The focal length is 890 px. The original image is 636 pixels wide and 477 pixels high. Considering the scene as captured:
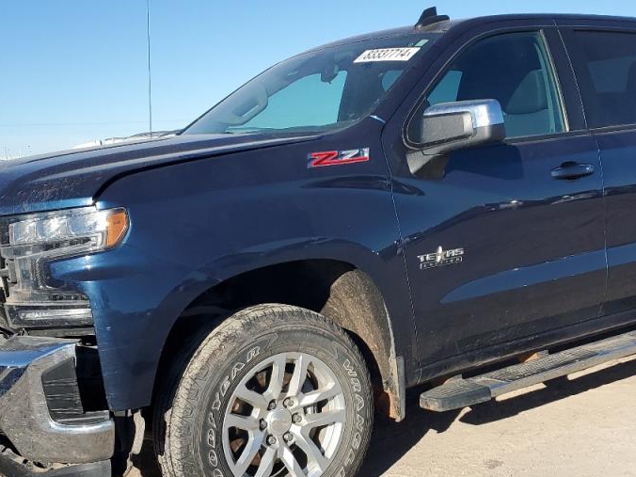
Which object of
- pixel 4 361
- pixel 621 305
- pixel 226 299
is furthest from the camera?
pixel 621 305

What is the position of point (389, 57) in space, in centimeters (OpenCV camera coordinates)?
(34, -85, 421)

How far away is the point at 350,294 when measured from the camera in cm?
367

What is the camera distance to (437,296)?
12.3ft

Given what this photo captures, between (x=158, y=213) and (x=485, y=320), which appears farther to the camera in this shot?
(x=485, y=320)

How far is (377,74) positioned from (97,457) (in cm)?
212

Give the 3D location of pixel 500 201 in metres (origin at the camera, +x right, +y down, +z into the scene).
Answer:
(0.81, -0.16, 3.90)

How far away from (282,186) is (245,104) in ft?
4.89

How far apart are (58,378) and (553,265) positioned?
2273 mm

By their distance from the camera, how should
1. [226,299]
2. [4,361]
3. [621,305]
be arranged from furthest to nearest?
[621,305], [226,299], [4,361]

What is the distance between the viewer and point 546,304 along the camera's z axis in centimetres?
411

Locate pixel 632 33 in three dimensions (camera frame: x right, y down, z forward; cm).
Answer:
(175, -114, 489)

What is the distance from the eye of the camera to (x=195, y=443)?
3.14 m

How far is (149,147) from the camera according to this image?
3.82 metres

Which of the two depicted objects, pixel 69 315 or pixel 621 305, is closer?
pixel 69 315

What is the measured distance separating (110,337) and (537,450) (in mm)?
2088

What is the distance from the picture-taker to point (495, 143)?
3.75 meters

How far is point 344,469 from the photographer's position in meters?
3.46

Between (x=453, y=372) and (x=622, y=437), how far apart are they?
3.00 feet

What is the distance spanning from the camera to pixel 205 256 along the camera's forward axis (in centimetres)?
318

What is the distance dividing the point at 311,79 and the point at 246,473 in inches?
82.7

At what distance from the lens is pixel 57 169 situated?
11.0 feet
